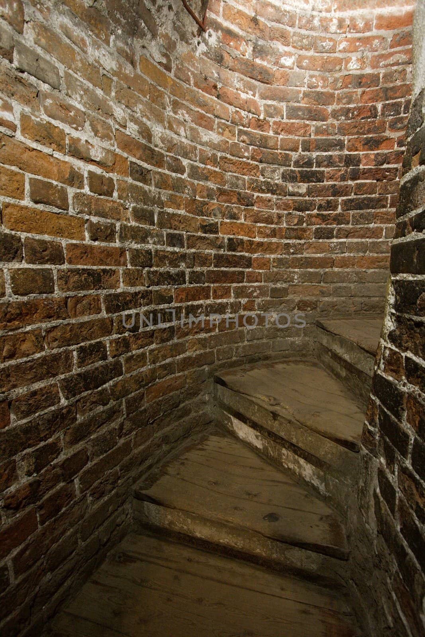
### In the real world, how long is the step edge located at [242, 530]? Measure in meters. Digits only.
0.84

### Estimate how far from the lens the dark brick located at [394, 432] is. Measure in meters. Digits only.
1.06

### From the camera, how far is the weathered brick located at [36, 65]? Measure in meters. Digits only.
1.08

